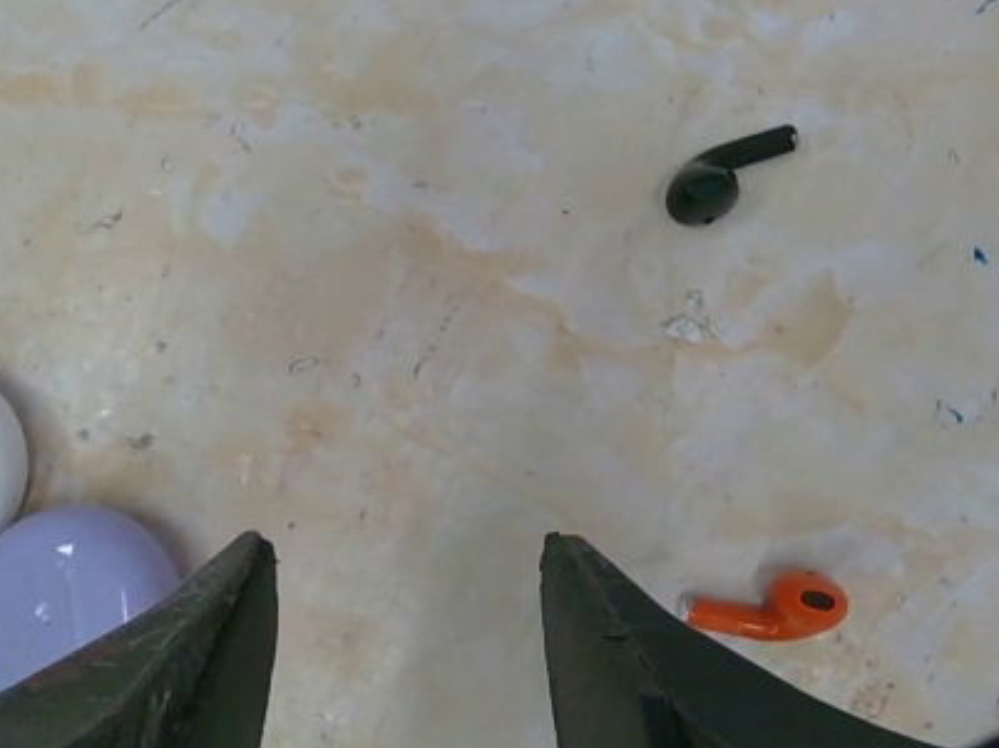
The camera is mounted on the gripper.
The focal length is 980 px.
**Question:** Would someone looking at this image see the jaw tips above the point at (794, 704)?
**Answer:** Yes.

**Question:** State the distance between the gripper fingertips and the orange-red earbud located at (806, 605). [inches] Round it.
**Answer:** 4 in from the fingertips.

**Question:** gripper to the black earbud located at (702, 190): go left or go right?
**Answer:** Confirmed: right.

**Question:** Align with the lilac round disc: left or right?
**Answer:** Left, as far as I can tell.

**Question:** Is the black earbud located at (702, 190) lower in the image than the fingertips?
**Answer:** No.

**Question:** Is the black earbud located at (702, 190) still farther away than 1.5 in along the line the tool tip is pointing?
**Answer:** Yes

